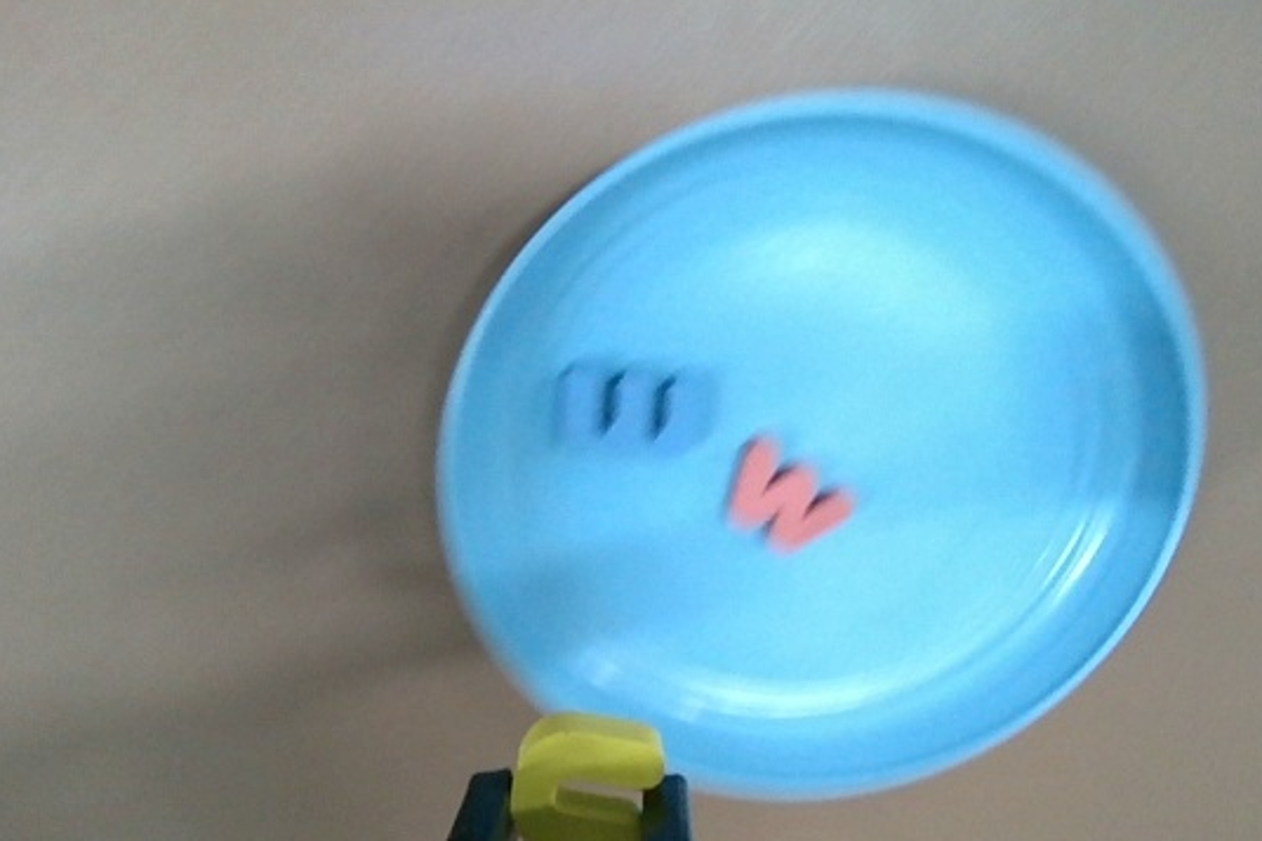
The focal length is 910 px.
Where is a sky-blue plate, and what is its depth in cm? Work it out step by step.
Location: (881, 293)
Opposite edges: (501, 278), (1147, 596)
Size in pixels = √((1147 − 501)² + (596 − 278)²) = 720 px
True size ≈ 19.2 cm
Depth = focal length × true size ÷ size in pixels = 910 × 19.2 ÷ 720 = 24.3 cm
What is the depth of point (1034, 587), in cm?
26.5
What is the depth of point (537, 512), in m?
0.259
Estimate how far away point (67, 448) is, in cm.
26.1
